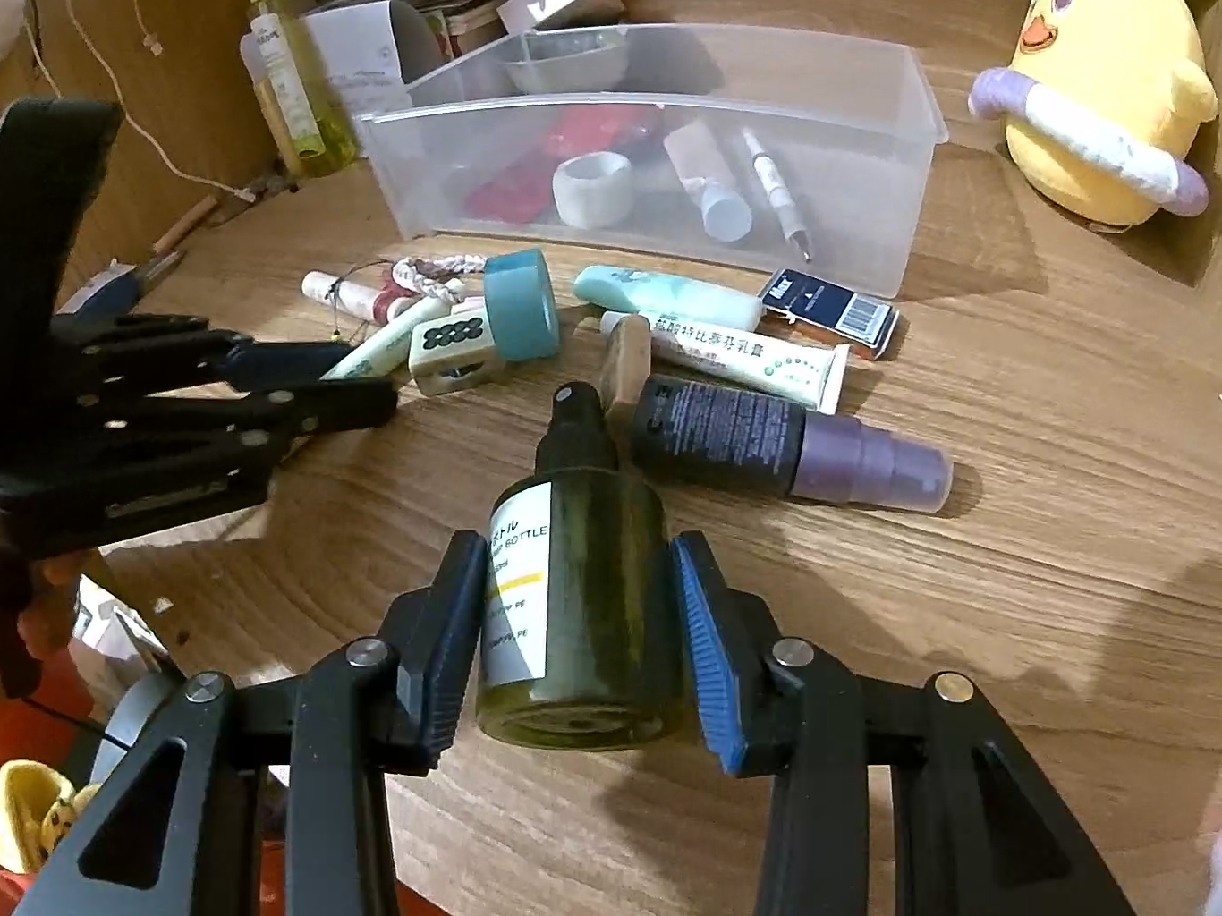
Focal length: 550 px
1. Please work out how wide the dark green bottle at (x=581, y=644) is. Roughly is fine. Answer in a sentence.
In reality, the dark green bottle at (x=581, y=644) is 0.03 m wide.
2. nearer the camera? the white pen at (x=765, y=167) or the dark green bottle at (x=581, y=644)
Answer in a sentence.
Of the white pen at (x=765, y=167) and the dark green bottle at (x=581, y=644), the one in front from the camera's view is the dark green bottle.
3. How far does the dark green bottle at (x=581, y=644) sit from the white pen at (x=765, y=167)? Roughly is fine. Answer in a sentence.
Measured in 3D, the distance from the white pen at (x=765, y=167) to the dark green bottle at (x=581, y=644) is 0.17 m.
